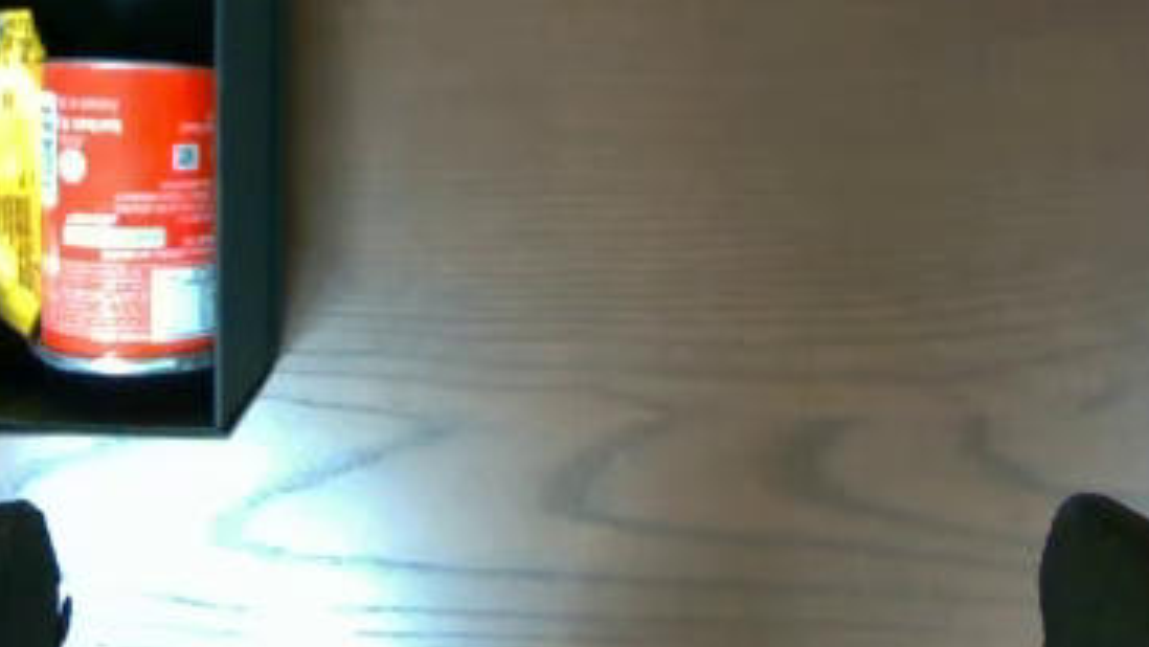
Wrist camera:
the red can seen at (127, 111) measured width (cm): 5
the red can seen at (127, 111) long side (cm): 10
